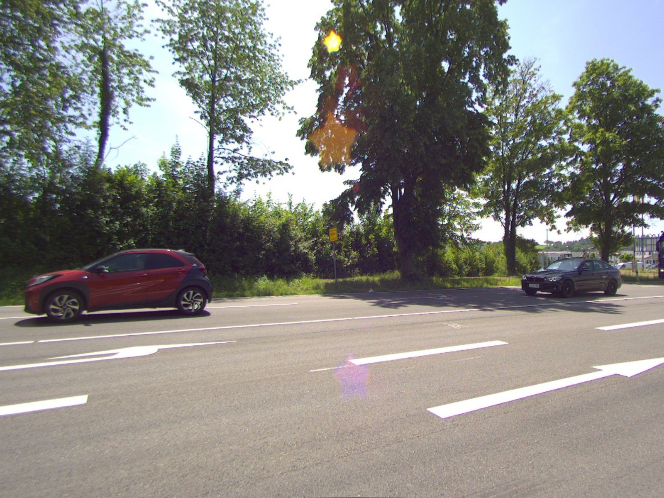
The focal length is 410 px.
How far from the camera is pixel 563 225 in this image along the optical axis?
133ft

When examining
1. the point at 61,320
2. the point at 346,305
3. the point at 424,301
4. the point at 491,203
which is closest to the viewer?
the point at 61,320

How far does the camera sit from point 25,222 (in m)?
17.1

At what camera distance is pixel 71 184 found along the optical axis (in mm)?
18316

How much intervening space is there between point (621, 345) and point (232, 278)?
8.20m

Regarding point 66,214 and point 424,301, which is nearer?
point 424,301

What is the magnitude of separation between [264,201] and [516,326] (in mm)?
19644

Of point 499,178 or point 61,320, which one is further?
point 499,178

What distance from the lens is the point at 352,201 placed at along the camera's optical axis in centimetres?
2233

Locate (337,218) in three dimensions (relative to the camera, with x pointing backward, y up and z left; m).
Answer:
(-22.82, 1.61, -0.31)

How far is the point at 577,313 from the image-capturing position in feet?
32.6

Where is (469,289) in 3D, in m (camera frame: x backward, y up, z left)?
(-17.97, -1.74, -6.18)

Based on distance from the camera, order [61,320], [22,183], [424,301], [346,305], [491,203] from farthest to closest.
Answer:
[491,203]
[22,183]
[424,301]
[346,305]
[61,320]

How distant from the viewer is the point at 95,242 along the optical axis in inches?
708

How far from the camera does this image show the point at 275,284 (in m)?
19.8

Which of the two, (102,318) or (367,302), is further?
(367,302)

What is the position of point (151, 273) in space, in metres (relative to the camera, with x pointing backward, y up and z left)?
(-9.47, -0.52, 4.04)

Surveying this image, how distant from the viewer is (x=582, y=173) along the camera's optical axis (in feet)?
103

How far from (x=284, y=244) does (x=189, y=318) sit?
44.4 ft

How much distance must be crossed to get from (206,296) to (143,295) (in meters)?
1.32

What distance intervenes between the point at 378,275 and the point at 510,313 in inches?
531

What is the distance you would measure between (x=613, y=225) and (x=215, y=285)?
44247 mm

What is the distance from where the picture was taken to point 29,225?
17244 mm
